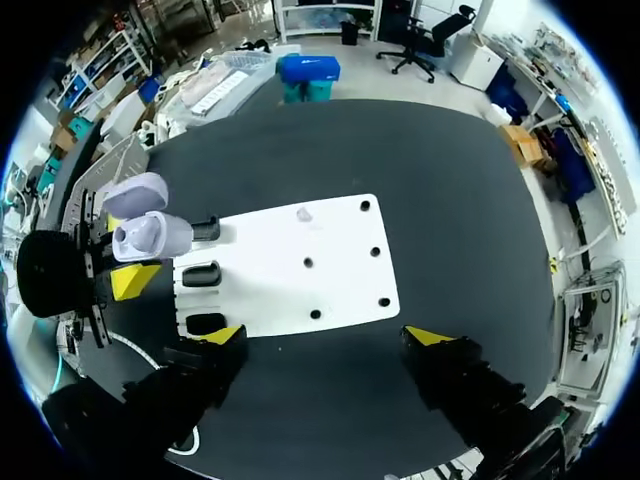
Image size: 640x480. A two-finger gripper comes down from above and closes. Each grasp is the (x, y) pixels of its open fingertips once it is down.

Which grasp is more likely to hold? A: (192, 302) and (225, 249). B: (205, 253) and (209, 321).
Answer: A

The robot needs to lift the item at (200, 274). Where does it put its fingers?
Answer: [[204, 259], [209, 296]]

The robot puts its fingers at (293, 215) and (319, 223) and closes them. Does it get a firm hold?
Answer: Yes

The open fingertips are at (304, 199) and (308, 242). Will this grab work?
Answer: Yes

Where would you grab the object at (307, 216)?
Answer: [[301, 232], [310, 207]]

